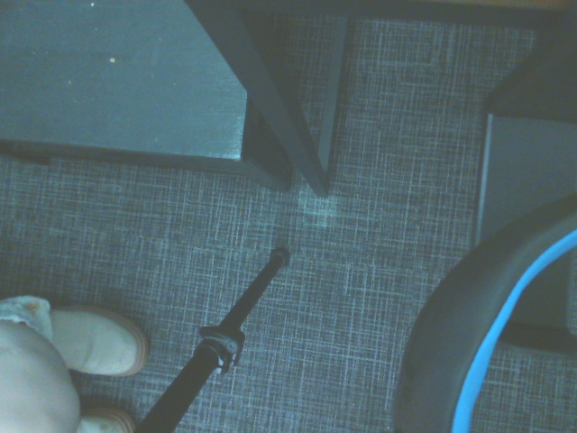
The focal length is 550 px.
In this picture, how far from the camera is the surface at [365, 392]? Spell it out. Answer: Eight hundred seventy millimetres.
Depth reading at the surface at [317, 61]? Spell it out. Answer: Nine hundred twenty-eight millimetres.
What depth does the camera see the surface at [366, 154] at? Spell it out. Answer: Nine hundred five millimetres.
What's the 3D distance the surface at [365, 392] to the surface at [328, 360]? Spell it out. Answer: Seventy-six millimetres.
